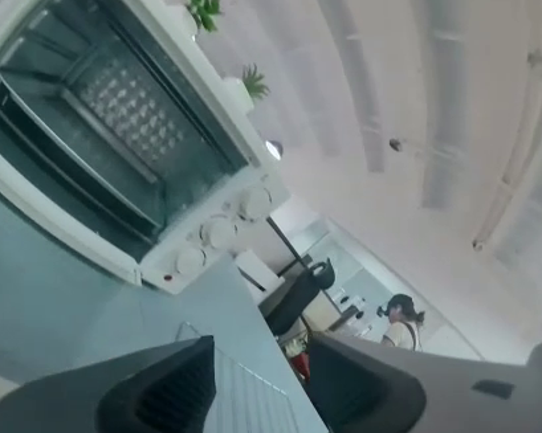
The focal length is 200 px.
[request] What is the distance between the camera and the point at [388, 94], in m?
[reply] 2.572 metres or so.
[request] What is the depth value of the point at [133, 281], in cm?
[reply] Roughly 21.8 centimetres from the viewpoint.
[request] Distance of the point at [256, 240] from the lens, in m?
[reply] Estimated at 1.026 metres.
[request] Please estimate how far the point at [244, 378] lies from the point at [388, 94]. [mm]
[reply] About 3610 millimetres, straight-line.
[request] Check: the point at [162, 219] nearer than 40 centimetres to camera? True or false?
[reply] true
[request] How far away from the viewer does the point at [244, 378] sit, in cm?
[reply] 30.4 centimetres from the camera.
